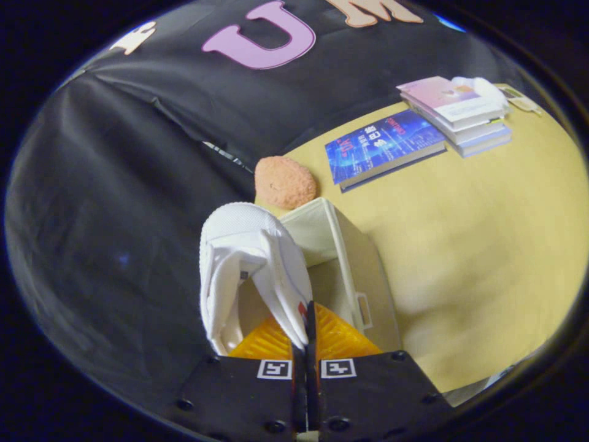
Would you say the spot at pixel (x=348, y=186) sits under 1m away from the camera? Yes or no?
yes
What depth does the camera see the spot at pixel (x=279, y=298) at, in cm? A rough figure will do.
Depth: 10cm.
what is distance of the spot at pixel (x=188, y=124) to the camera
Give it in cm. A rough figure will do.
64cm from the camera.
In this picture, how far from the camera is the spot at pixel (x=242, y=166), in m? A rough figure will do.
Maybe 0.86m.
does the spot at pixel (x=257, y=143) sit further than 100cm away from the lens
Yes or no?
no
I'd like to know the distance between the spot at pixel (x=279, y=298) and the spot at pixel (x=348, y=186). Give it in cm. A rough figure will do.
38cm or so.
